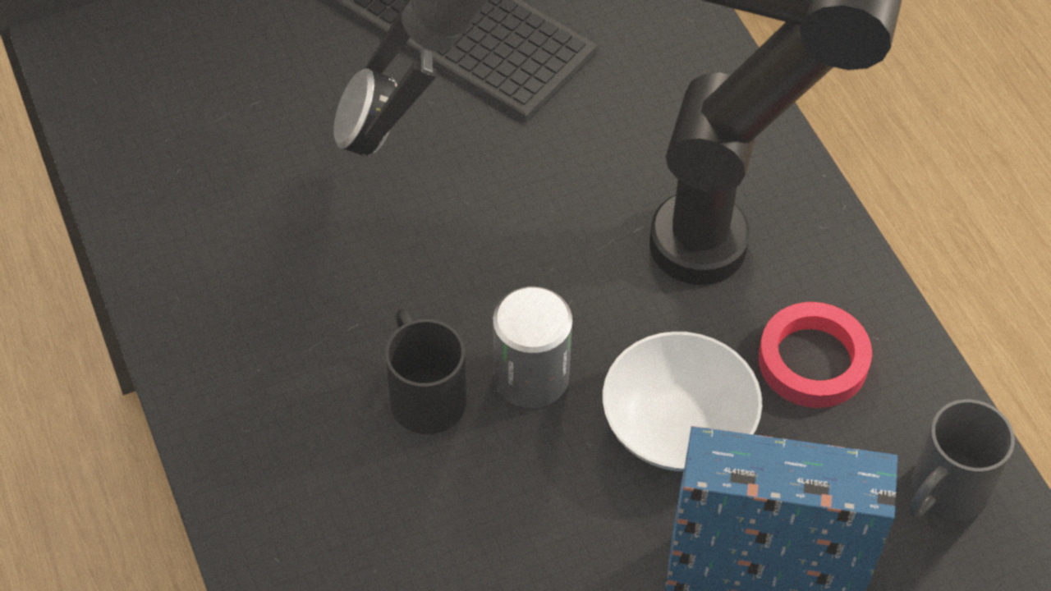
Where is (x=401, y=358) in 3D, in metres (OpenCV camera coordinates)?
(-0.119, 0.061, 1.745)

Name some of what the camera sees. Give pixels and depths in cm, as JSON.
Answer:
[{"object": "box", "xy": [779, 515], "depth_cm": 149.1}, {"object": "bowl", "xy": [678, 395], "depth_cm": 176.8}]

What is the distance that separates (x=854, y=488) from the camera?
1.479m

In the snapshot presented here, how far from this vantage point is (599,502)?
67.16 inches

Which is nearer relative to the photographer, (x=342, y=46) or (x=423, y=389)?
(x=423, y=389)

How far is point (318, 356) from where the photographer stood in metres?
1.794

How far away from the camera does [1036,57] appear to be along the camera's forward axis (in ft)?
10.124

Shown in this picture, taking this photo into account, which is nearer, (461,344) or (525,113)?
(461,344)

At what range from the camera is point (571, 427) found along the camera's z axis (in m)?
1.751

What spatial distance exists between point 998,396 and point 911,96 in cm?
59.0

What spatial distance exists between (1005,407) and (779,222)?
953 millimetres

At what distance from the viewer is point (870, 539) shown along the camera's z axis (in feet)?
4.925

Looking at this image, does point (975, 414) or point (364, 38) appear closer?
point (975, 414)

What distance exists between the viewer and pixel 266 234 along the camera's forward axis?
6.159ft

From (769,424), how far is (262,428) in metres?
0.491

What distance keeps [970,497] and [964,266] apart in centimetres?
123.6

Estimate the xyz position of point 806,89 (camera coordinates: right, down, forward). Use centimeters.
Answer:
(25.0, -18.3, 160.6)

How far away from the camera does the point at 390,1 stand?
6.693 ft
